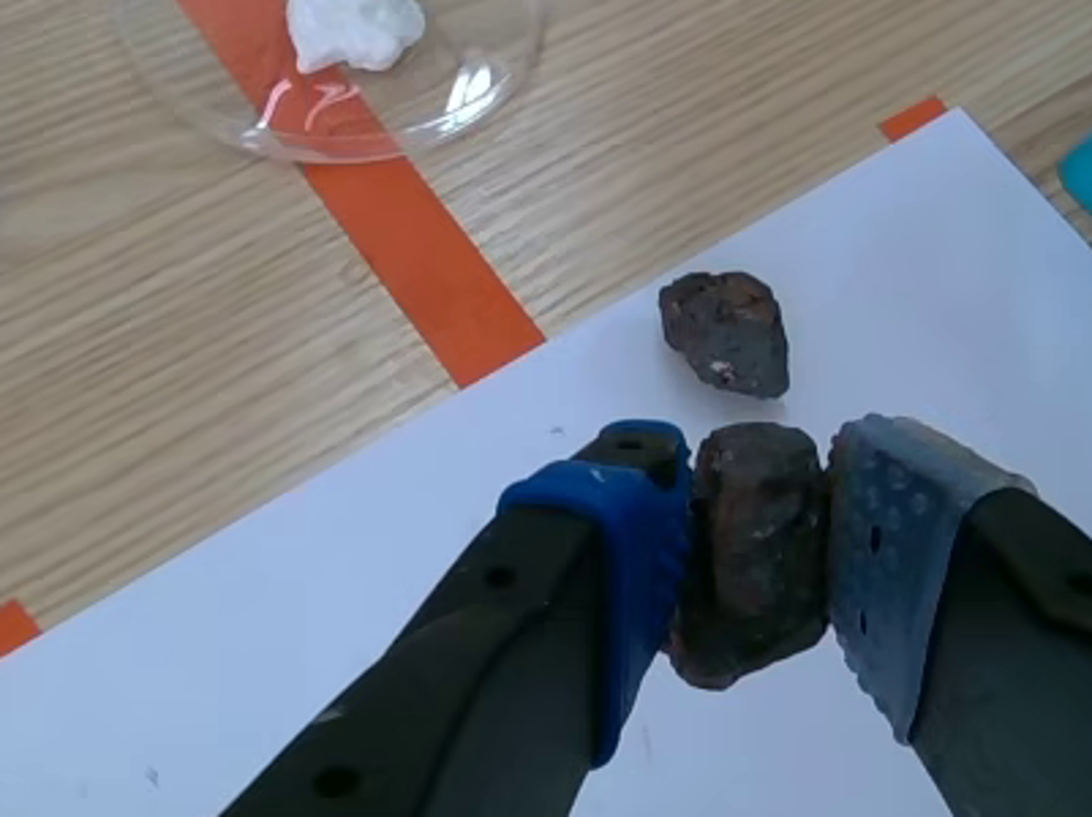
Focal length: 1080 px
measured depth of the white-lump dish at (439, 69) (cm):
23
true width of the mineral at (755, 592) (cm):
2
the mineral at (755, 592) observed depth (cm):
15
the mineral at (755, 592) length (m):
0.03
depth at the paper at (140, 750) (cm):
17
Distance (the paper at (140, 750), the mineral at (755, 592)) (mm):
102
